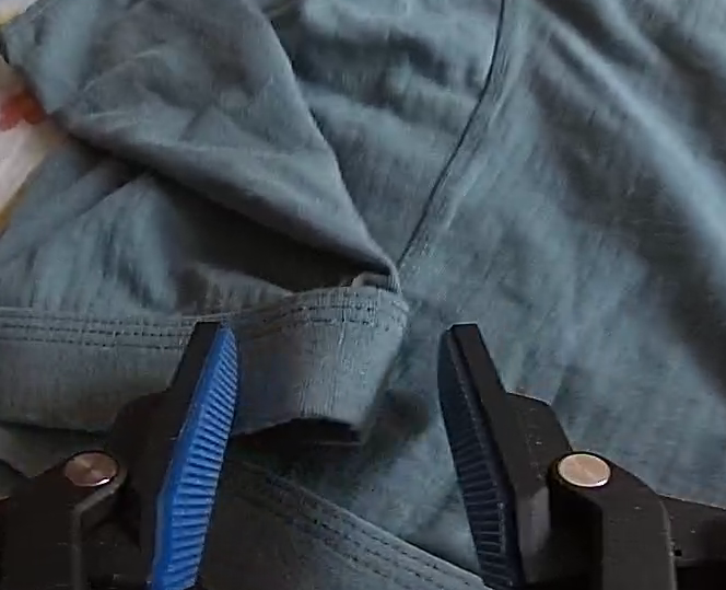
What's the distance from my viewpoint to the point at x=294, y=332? around 14.0 centimetres
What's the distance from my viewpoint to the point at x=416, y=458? around 14.4 centimetres
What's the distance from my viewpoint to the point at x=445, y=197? around 18.4 centimetres
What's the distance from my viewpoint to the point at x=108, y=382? around 14.8 centimetres
